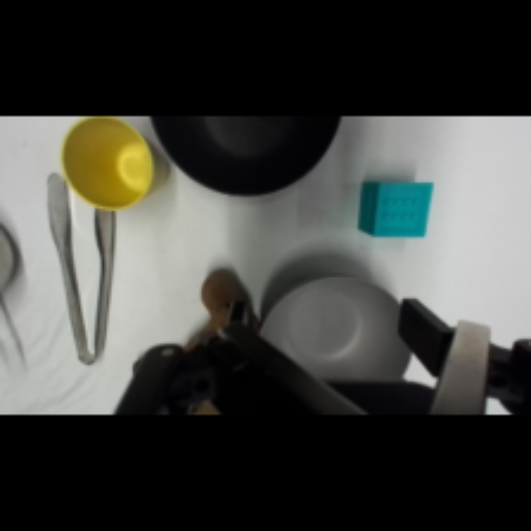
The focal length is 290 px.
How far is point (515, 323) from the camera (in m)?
0.377
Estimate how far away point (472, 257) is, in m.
0.354
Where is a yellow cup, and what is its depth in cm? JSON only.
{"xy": [107, 162], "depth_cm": 30.7}
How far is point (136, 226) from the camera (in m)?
0.341
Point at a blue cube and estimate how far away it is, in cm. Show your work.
Position in the image: (387, 209)
Edges: (395, 183), (395, 235)
Span in pixels = 235 - 183 = 52 px
True span ≈ 5.2 cm
Depth = focal length * true span / span in pixels = 290 * 5.2 / 52 = 29.0 cm
